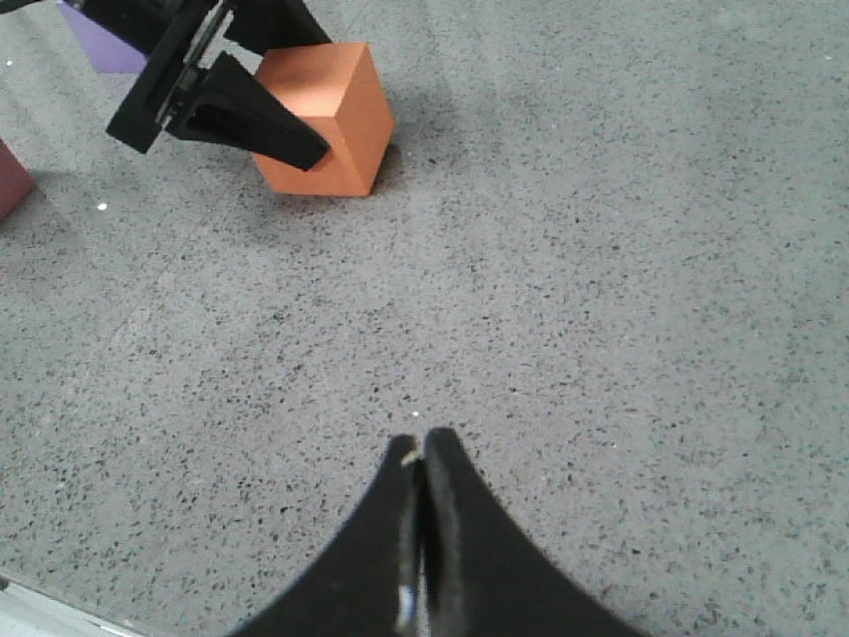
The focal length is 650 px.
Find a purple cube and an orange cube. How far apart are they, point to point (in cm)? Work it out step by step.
Purple cube: at (110, 53), depth ≈ 53.1 cm
Orange cube: at (325, 82), depth ≈ 34.7 cm
Offset in the image plane ≈ 21.7 cm
Depth offset = 53.1 - 34.7 = 18.4 cm
Straight-line distance = sqrt(offset in the image plane^2 + depth offset^2) = sqrt(21.7^2 + 18.4^2) = 28.5 cm
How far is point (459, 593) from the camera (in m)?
0.07
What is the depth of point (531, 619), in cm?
6.3
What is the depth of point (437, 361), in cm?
29.1
